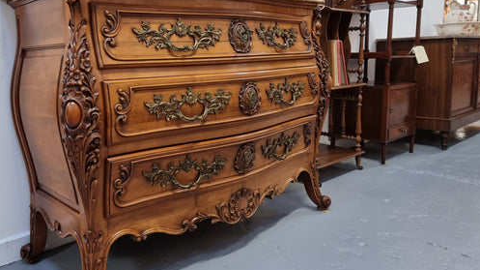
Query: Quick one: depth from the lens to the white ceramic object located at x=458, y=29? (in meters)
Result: 4.064
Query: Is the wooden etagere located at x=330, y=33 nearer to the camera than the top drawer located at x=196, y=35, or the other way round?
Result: top drawer
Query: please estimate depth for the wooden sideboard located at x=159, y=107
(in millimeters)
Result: 1765
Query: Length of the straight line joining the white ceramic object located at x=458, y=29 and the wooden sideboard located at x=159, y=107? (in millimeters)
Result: 3155
